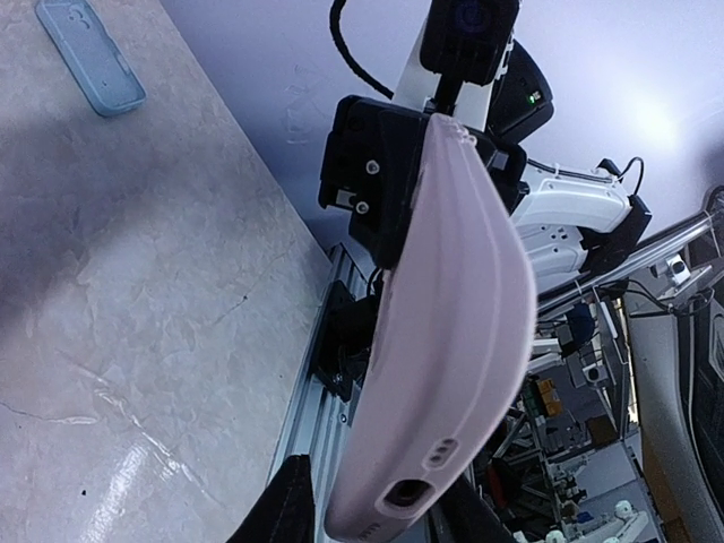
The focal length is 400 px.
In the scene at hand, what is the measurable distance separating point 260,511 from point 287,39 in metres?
0.628

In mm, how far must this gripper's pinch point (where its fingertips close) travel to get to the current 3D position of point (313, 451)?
297

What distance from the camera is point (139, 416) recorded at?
0.214 meters

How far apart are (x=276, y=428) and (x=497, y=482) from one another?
332.4cm

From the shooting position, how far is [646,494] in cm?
239.2

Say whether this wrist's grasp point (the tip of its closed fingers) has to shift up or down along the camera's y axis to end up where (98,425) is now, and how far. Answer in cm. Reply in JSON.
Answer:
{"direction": "down", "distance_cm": 3.8}

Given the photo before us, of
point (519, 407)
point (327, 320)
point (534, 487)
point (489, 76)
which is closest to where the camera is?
point (489, 76)

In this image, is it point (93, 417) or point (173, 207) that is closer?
point (93, 417)

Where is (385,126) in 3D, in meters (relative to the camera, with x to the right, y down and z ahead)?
(0.010, -0.066, 0.173)

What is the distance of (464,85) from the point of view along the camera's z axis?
177 millimetres

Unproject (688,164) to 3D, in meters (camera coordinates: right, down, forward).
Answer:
(0.607, -0.201, 0.554)

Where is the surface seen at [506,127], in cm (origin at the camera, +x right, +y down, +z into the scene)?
(9.7, -9.9, 24.9)

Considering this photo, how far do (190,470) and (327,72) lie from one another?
554mm

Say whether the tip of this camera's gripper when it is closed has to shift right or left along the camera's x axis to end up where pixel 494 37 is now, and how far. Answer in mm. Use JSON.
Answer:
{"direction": "right", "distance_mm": 54}

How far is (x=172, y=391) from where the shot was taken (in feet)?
0.817

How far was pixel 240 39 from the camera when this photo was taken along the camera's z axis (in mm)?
538

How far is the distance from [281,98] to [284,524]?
62.3 cm

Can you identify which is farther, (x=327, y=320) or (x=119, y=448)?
(x=327, y=320)

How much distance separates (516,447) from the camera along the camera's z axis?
339.1cm

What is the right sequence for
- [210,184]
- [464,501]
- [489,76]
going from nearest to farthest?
[464,501] < [489,76] < [210,184]

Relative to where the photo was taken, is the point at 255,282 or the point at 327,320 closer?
the point at 255,282

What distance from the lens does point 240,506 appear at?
0.250 meters

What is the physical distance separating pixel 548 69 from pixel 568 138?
11.9cm

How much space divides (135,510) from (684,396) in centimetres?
567.9

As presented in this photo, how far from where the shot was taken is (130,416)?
20.8 centimetres

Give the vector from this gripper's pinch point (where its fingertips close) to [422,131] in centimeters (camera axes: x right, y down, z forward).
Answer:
(2.5, -11.2, 7.3)

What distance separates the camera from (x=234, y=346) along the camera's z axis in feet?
1.095
